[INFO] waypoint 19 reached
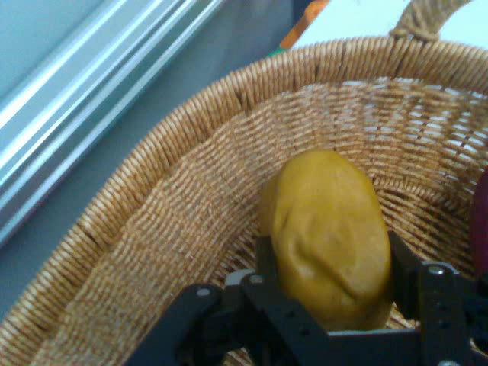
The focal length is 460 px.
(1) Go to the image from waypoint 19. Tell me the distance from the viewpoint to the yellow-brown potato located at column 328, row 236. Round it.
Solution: About 0.16 m.
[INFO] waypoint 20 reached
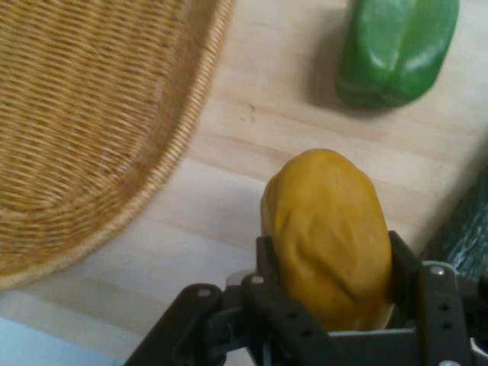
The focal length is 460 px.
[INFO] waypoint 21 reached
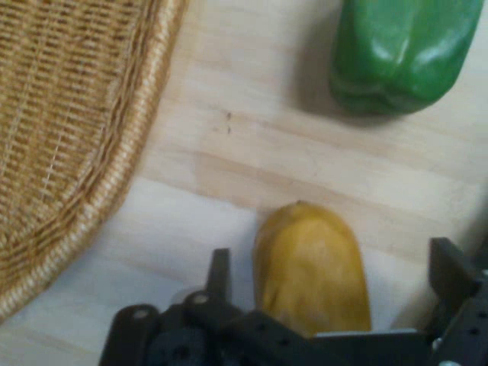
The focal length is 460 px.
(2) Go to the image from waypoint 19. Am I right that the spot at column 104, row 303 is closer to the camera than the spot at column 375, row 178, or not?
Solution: Yes.
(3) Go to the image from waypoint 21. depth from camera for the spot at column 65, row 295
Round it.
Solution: I'd say 0.26 m.
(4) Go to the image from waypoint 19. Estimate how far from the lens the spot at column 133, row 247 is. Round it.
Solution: That's 0.23 m.
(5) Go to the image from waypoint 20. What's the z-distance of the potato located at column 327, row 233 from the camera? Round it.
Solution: 0.16 m, roughly.
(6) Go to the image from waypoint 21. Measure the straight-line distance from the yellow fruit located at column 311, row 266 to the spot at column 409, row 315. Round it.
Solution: Close to 0.08 m.
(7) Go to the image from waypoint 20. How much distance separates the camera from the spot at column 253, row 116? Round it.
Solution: 0.32 m.
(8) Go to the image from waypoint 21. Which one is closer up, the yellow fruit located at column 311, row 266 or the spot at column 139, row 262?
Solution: It looks like the yellow fruit located at column 311, row 266 is nearer.
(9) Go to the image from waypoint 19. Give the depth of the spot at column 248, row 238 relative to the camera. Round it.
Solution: The depth is 0.26 m.
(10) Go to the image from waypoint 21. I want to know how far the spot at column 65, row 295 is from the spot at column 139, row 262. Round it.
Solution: Somewhere around 0.04 m.
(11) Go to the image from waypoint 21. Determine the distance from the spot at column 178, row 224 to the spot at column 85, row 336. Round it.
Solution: That's roughly 0.08 m.
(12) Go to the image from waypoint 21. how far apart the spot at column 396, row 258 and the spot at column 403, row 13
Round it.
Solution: About 0.12 m.
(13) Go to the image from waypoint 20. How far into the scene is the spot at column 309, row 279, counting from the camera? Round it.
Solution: Maybe 0.16 m.
